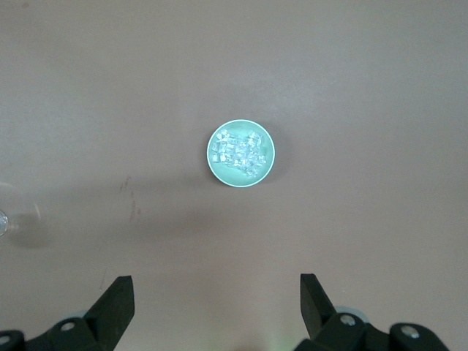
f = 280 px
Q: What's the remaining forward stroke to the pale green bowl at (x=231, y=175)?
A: Close to 434 mm.
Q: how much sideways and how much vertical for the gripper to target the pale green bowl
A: It needs 6 mm to the right and 11 mm up.
